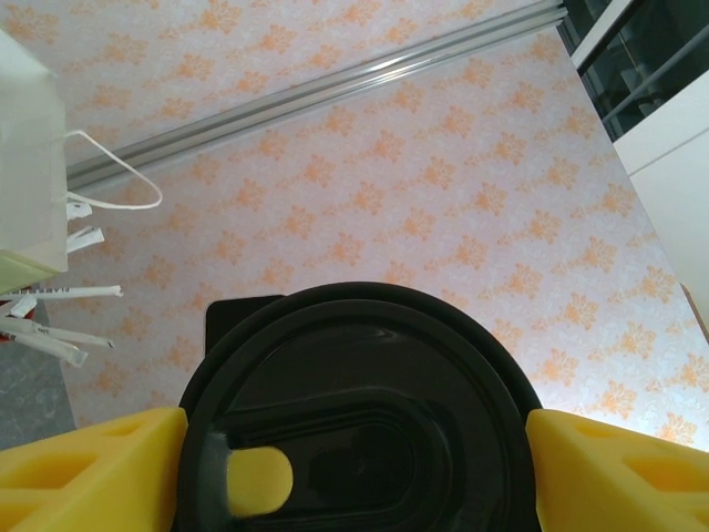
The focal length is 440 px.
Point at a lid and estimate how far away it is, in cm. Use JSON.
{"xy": [394, 407], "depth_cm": 9.2}
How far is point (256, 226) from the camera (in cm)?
72.1
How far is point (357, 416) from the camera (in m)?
0.093
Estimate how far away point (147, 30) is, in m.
0.514
